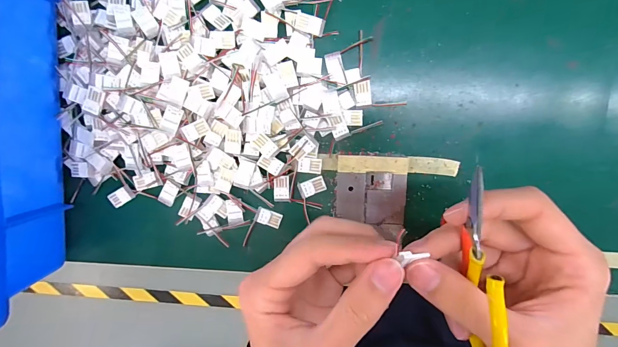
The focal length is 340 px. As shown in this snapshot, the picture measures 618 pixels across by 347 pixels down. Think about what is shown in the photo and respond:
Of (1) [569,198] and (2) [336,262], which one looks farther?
(1) [569,198]

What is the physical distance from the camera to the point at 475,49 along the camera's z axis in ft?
0.749

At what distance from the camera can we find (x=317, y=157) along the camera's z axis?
0.250 m

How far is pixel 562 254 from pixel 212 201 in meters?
0.220

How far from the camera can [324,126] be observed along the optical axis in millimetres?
242

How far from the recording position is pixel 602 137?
233mm

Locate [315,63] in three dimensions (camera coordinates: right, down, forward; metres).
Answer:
(0.005, -0.078, 0.236)

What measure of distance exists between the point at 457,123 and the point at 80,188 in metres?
0.291

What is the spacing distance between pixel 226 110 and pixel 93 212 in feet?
0.458

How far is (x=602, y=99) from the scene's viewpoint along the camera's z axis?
0.228 m

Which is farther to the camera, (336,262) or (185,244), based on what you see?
(185,244)

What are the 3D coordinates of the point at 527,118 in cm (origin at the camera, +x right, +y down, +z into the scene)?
(15.6, -4.0, 23.5)

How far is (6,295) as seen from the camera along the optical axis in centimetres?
21.4

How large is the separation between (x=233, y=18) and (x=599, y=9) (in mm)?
250

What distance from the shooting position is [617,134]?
9.11 inches

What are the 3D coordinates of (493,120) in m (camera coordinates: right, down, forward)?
(0.132, -0.038, 0.237)

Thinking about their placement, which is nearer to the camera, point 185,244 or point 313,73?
point 313,73

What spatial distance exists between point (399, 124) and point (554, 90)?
11.0 cm

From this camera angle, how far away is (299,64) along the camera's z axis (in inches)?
9.22

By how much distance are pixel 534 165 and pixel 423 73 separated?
106 millimetres

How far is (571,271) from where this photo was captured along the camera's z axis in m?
0.161
